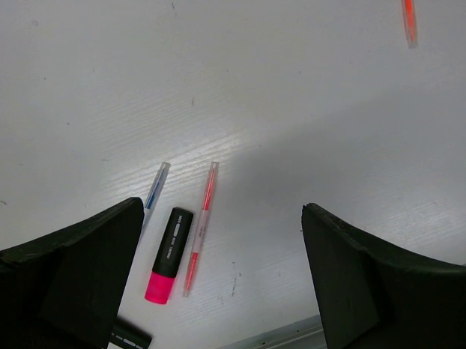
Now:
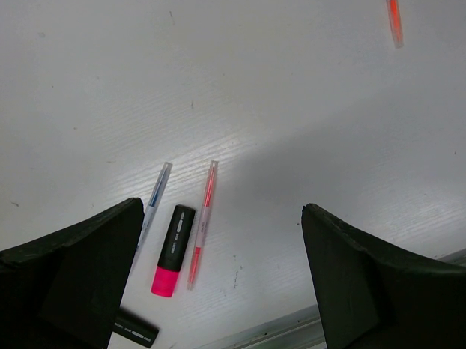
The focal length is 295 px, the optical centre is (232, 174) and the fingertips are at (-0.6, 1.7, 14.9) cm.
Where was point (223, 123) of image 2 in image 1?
[225, 122]
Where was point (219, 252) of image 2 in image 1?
[217, 257]
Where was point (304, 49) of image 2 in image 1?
[313, 47]
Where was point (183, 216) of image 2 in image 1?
[181, 220]
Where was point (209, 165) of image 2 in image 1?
[209, 166]
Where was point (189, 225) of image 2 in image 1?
[187, 229]
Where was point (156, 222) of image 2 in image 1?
[152, 224]
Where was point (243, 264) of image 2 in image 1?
[242, 271]
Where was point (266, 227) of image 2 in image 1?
[266, 232]
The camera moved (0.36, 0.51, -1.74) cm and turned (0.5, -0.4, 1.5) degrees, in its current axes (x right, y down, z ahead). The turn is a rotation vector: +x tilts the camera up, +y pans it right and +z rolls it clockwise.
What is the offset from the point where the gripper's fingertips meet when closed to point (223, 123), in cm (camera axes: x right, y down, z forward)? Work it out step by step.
In image 1: (225, 122)
Lens distortion: small
With the camera's turn undone = (225, 122) rotated by (-0.5, 0.4, -1.5) degrees = (226, 125)
Disparity in x = 226 - 223 = 3 px, too small to triangulate
Estimated depth ≈ 34.0 cm
Right of the camera = (x - centre x) * depth / focal length = (223 - 232) * 34.0 / 295 = -1.0 cm
Down from the camera = (y - centre y) * depth / focal length = (123 - 174) * 34.0 / 295 = -5.9 cm
From the fingertips = (right, down, depth) - fingertips = (-1.0, -5.9, 34.0) - (-0.6, 1.7, 14.9) = (-0.4, -7.6, 19.1) cm
Would closing now pinch that exact spot? no
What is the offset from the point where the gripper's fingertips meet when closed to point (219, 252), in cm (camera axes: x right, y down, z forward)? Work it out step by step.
In image 1: (217, 257)
Lens distortion: small
With the camera's turn undone = (217, 257) rotated by (-0.5, 0.4, -1.5) degrees = (221, 260)
Disparity in y = 260 - 252 = 8 px, too small to triangulate
Estimated depth ≈ 34.6 cm
Right of the camera = (x - centre x) * depth / focal length = (219 - 232) * 34.6 / 295 = -1.5 cm
Down from the camera = (y - centre y) * depth / focal length = (252 - 174) * 34.6 / 295 = 9.1 cm
From the fingertips = (right, down, depth) - fingertips = (-1.5, 9.1, 34.6) - (-0.6, 1.7, 14.9) = (-0.9, 7.4, 19.7) cm
Would closing now pinch that exact spot? no
